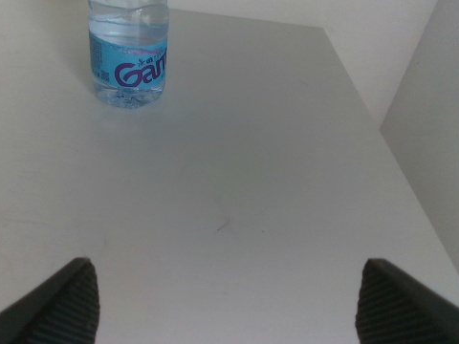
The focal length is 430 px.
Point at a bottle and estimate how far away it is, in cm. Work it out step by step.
Pixel: (128, 22)
Edges: (90, 53), (165, 53)
Size in the image = 165 - 90 = 75 px
Physical size ≈ 6.3 cm
Depth = focal length · physical size / size in the image = 430 · 6.3 / 75 = 36.1 cm
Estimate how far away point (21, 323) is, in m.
0.082
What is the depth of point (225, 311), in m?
0.241
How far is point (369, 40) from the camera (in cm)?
62.8
